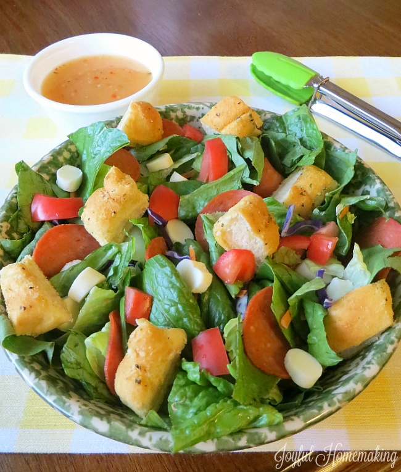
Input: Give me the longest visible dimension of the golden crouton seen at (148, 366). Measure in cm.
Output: 3.5 cm
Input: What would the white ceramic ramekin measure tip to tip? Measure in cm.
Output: 9.7 cm
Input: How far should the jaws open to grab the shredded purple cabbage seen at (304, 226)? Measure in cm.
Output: 0.4 cm
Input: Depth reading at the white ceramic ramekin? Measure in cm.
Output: 41.3 cm
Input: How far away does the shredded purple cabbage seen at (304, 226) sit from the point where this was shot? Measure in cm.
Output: 27.8 cm
